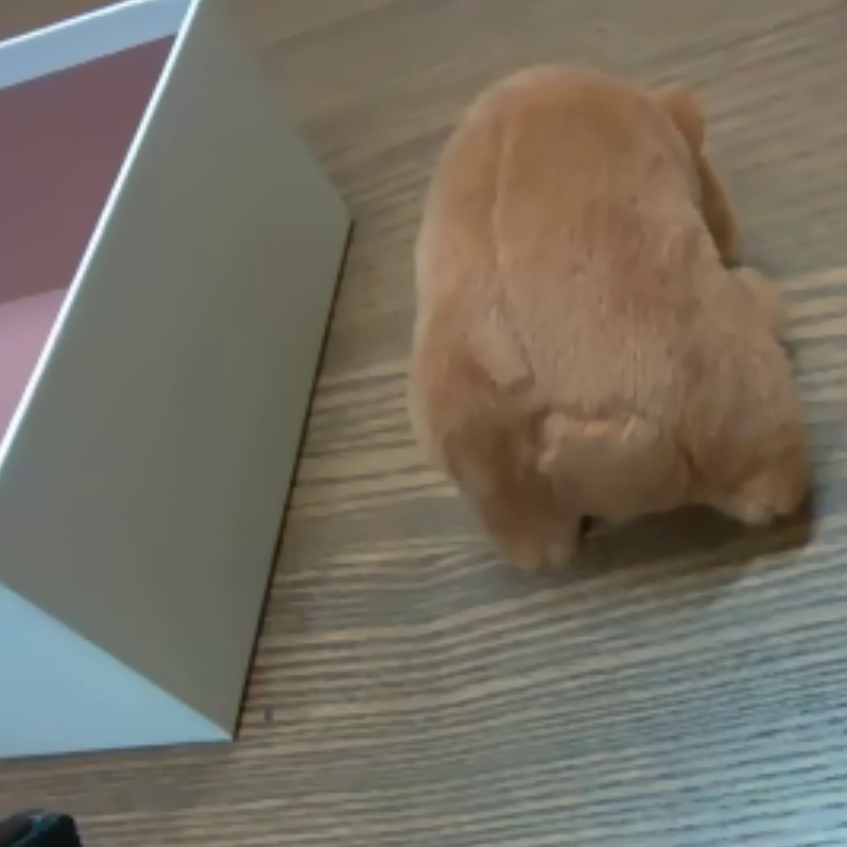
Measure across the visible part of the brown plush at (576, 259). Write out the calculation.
Real size ≈ 9.9 cm
Endpoints: (538, 68), (628, 517)
Apparent size = √((628 − 538)² + (517 − 68)²) = 458 px
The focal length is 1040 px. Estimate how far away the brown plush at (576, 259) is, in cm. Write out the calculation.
Distance = focal length × real size / apparent size = 1040 × 9.9 / 458 = 22.5 cm
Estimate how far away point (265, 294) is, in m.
0.29
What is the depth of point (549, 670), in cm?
24.1
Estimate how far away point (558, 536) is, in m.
0.24
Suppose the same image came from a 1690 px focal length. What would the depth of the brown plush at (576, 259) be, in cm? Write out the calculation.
Distance = focal length × real size / apparent size = 1690 × 9.9 / 458 = 36.5 cm
